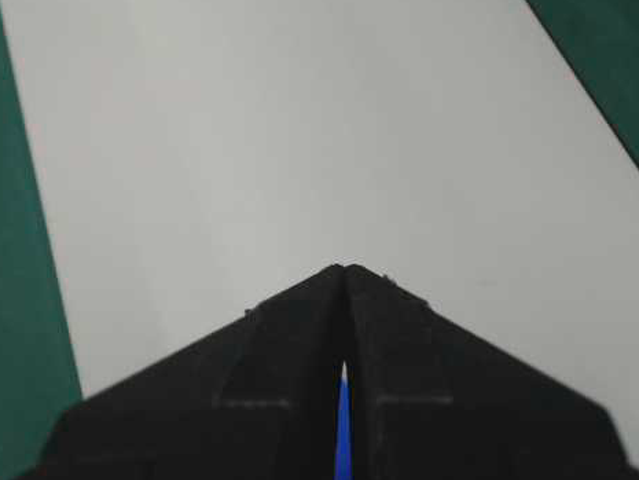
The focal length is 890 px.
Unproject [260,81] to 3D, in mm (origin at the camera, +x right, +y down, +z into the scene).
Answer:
(-25, -68, 386)

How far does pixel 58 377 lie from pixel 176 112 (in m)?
0.124

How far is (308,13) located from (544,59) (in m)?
0.107

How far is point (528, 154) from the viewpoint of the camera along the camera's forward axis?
0.357 meters

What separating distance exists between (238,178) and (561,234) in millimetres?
128

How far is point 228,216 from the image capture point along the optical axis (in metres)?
0.348

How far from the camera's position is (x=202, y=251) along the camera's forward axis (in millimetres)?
340

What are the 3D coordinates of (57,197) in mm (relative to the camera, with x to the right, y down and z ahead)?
(-104, -17, 357)

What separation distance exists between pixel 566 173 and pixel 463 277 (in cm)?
6.4

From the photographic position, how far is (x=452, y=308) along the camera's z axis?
1.051 feet

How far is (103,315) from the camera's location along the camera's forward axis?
32.6 centimetres

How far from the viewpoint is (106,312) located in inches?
12.86

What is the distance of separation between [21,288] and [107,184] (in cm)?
5.3

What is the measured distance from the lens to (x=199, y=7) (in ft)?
1.354

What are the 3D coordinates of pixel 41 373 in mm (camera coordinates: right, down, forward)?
(-98, 47, 317)

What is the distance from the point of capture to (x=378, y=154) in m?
0.361

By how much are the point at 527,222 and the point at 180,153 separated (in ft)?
0.464

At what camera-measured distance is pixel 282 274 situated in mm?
333
